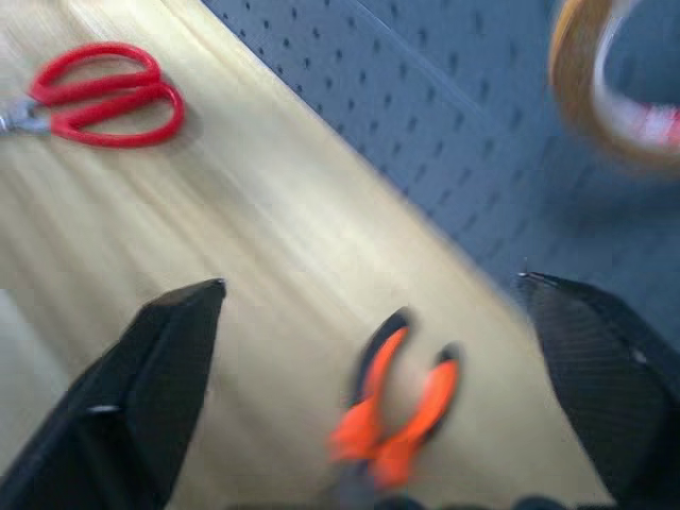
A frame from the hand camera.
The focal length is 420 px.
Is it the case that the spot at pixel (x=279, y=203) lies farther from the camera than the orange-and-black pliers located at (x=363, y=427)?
yes
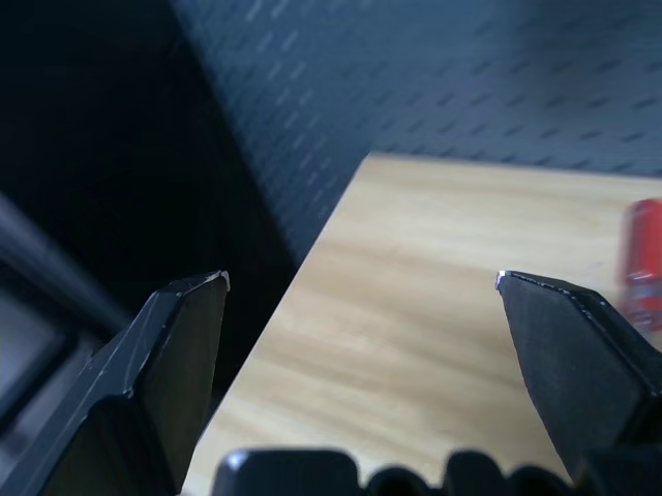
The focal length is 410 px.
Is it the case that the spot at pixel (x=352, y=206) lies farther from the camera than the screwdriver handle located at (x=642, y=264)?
yes
